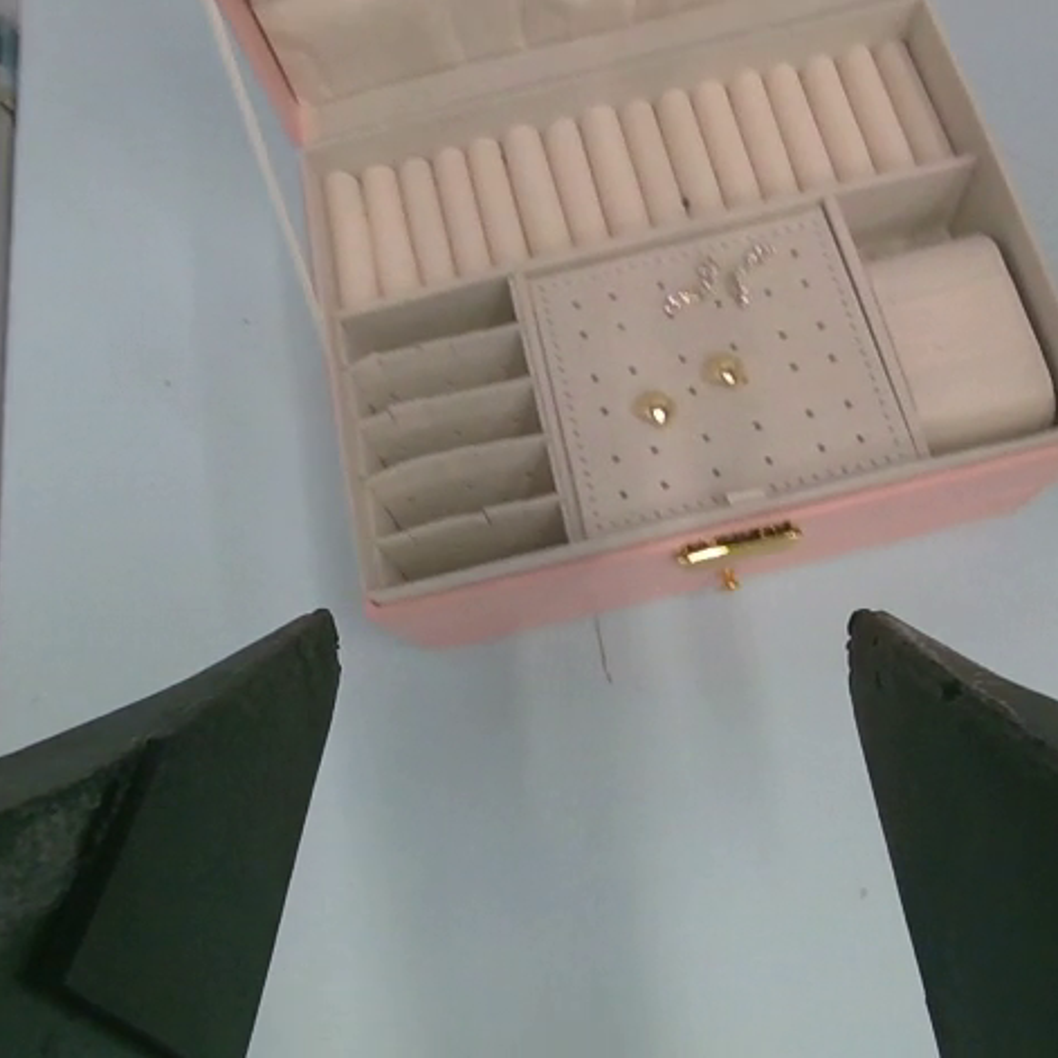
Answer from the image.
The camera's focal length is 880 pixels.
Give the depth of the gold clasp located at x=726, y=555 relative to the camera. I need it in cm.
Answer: Approximately 26.5 cm.
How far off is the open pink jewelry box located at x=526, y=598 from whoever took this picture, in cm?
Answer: Roughly 28.2 cm from the viewpoint.
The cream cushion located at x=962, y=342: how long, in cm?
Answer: I'd say 6.5 cm.
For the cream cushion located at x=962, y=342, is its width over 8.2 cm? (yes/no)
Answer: No.
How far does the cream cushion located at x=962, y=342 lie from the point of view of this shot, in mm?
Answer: 270 mm from the camera.
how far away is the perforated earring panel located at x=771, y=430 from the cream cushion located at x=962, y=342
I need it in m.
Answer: Best guess: 0.066 m.
